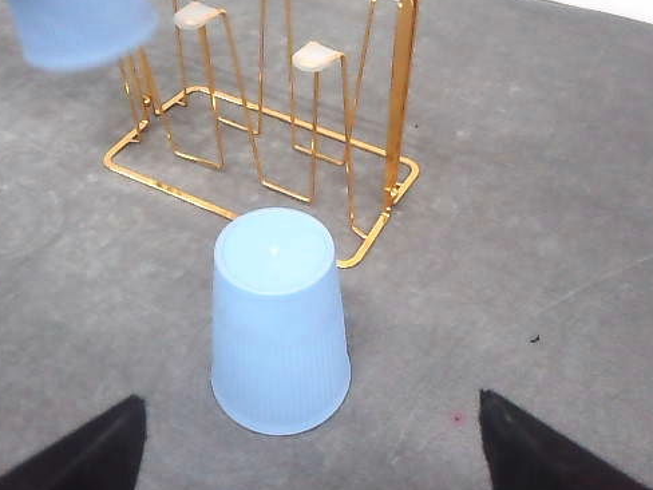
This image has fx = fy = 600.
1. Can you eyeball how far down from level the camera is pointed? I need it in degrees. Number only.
47
